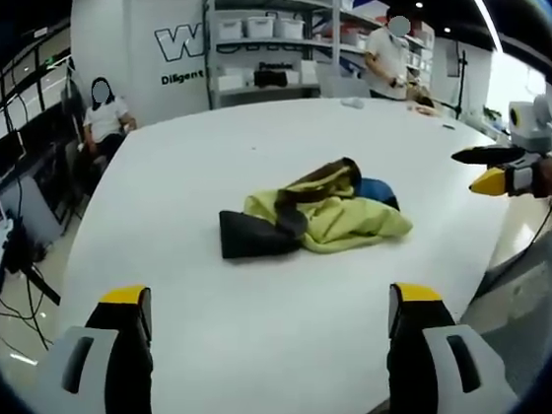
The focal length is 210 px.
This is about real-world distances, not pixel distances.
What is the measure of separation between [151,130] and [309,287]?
0.936m

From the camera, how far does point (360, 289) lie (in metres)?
0.240

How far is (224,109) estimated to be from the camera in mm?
950

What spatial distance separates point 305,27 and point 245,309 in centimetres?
332.0

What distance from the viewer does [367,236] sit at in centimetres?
30.1

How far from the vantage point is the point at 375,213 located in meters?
0.294

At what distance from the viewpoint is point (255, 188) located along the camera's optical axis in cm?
41.2

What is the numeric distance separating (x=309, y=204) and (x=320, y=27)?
3286 mm

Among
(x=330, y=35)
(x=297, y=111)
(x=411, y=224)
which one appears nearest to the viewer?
(x=411, y=224)

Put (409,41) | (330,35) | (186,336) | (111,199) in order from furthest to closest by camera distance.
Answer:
(409,41), (330,35), (111,199), (186,336)

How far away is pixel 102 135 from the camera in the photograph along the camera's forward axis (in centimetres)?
133.9

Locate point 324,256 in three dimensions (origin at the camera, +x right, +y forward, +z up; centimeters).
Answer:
(6.9, 28.4, -7.0)

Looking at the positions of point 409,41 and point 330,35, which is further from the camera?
point 409,41

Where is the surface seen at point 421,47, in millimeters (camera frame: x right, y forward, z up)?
(2958, 2466, 3109)

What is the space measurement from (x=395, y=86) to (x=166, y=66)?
2.407 meters

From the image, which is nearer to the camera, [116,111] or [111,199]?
[111,199]

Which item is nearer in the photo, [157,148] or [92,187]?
[157,148]

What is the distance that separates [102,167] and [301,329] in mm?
2022

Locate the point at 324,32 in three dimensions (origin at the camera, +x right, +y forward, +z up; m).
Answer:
(0.697, 2.084, 2.401)

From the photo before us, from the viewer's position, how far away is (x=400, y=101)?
1438mm

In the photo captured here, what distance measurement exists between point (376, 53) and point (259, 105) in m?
1.194

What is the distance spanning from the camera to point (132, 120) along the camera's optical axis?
4.729 ft

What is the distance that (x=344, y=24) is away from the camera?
2188 mm
